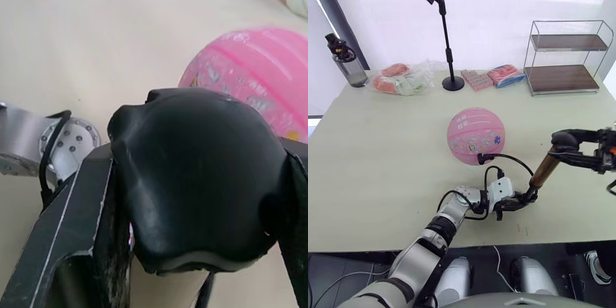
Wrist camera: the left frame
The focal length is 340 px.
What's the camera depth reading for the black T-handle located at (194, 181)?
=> About 0.069 m
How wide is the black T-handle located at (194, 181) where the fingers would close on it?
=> About 0.037 m
